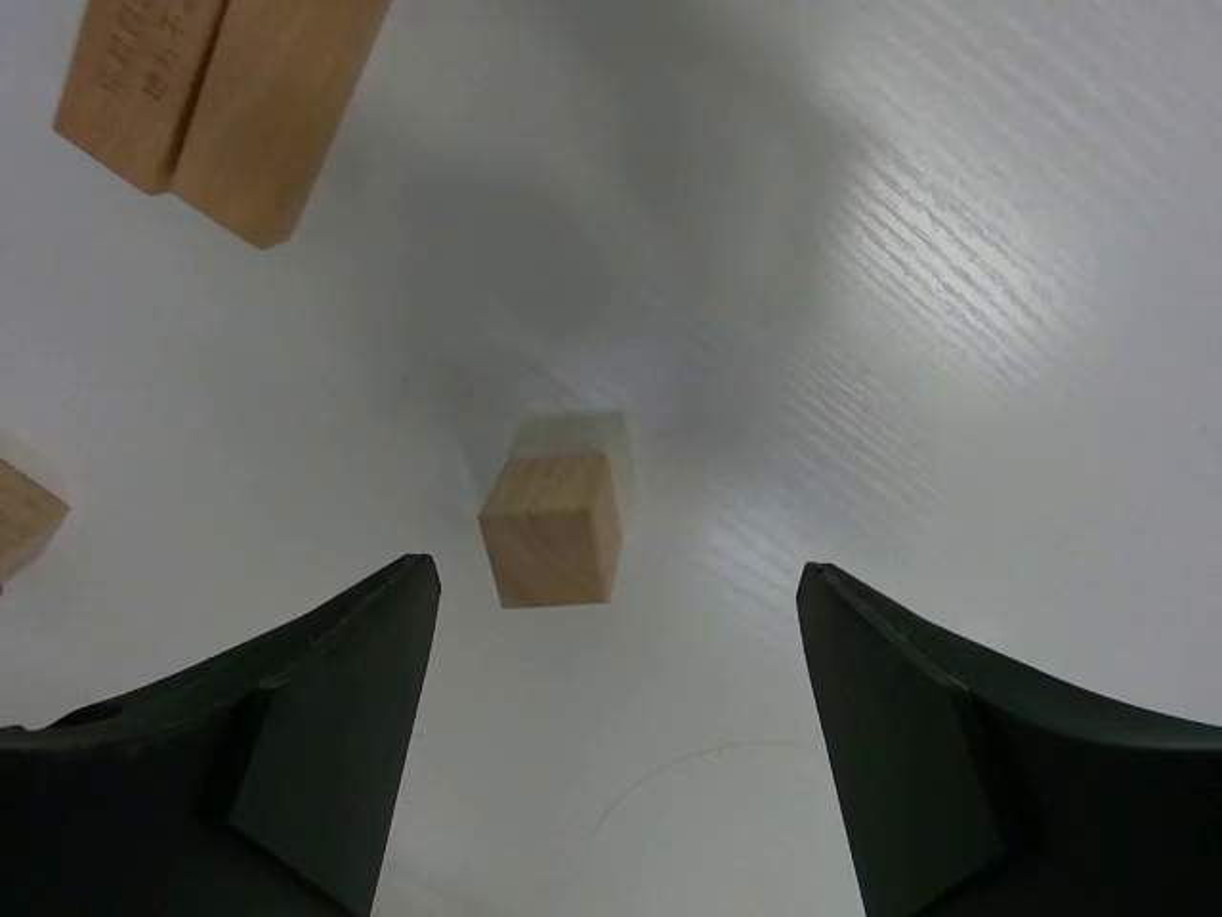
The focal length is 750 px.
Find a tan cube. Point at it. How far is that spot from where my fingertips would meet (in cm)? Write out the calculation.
Where the fingertips would meet: pixel (610, 577), depth ≈ 14.9 cm
Tan cube: pixel (548, 520), depth ≈ 18.7 cm
Forward = object depth - fingertip depth = 18.7 - 14.9 = 3.8 cm
Right of the fingertips ≈ -1.6 cm
Down from the fingertips ≈ -0.8 cm
Distance = sqrt(forward^2 + right^2 + down^2) = sqrt(3.8^2 + (-1.6)^2 + (-0.8)^2) = 4.2 cm
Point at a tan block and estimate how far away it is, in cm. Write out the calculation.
Pixel: (142, 52)
Edge pixels: (71, 61), (196, 99)
Size in the image = sqrt((196 - 71)^2 + (99 - 61)^2) = 131 px
Physical size ≈ 2.7 cm
Depth = focal length * physical size / size in the image = 750 * 2.7 / 131 = 15.5 cm
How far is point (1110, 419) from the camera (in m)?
0.187
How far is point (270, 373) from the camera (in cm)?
20.8
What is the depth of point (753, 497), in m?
0.209
